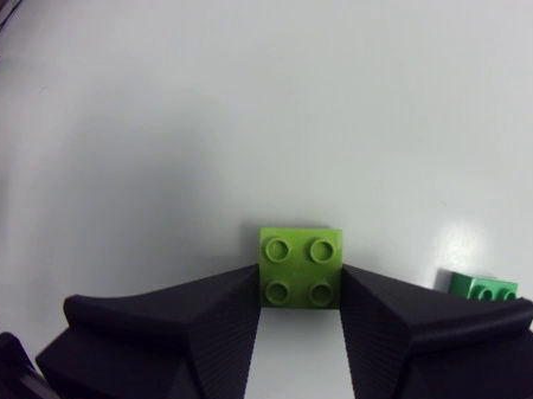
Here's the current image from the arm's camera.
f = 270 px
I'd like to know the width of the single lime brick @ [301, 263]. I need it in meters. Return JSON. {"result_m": 0.032}
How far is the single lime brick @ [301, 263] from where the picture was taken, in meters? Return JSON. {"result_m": 0.102}
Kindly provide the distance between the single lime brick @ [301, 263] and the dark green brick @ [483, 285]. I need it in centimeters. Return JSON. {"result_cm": 7.9}
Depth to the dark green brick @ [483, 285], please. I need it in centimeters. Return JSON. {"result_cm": 9.1}
